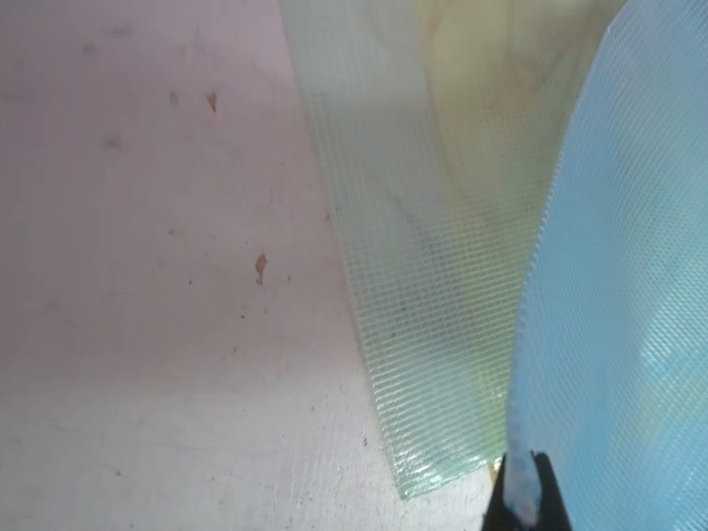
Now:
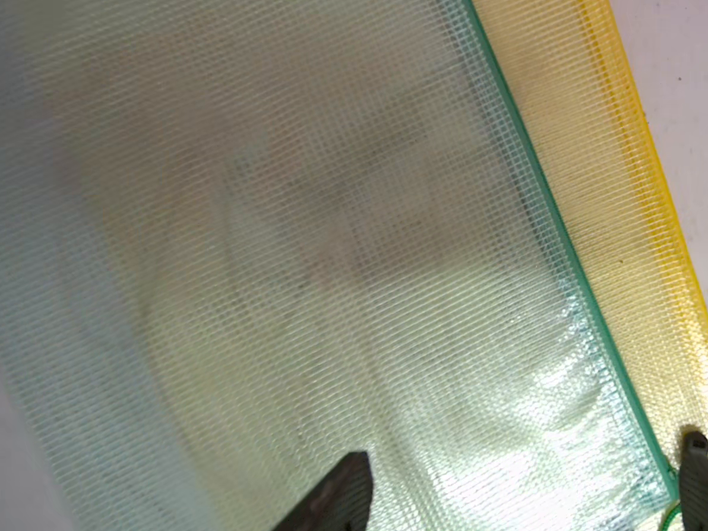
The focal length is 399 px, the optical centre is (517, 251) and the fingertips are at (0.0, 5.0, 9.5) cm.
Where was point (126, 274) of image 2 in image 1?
out of view
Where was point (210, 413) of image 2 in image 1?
[468, 135]
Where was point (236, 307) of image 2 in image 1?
[507, 54]
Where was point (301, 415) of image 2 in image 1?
[541, 163]
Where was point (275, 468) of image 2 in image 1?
[512, 202]
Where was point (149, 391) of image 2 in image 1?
[420, 99]
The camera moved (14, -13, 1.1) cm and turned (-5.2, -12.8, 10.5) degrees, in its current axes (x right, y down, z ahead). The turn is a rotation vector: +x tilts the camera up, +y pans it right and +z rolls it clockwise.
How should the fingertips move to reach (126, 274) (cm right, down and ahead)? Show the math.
In image 1: out of view, so can't triangulate
Estimated depth ≈ 16.7 cm
Right of the camera = (x - centre x) · depth / focal length = (126 - 517) · 16.7 / 399 = -16.4 cm
Down from the camera = (y - centre y) · depth / focal length = (274 - 251) · 16.7 / 399 = 1.0 cm
Offset = (right, down, depth) - fingertips = (-16.4, 1.0, 16.7) - (0.0, 5.0, 9.5) = (-16.4, -4.0, 7.2) cm
Between the fingers? no
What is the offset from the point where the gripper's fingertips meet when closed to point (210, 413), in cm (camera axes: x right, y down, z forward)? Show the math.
In image 1: (468, 135)
Lens distortion: small
With the camera's turn undone = (468, 135) rotated by (5.2, 12.8, -10.5) degrees = (533, 99)
Parallax in x = 533 - 210 = 323 px
Pixels from centre = 533 - 517 = 16 px
Depth = (focal length · move right - pixels from centre · move ahead) / parallax = (399 · 14 - 16 · 1.1) / 323 = (5586 - 17.6) / 323 = 5568.4 / 323 = 17.2 cm
Right of the camera ≈ -13.3 cm
Down from the camera ≈ 6.5 cm
Offset = (right, down, depth) - fingertips = (-13.3, 6.5, 17.2) - (0.0, 5.0, 9.5) = (-13.3, 1.5, 7.7) cm
Between the fingers? no
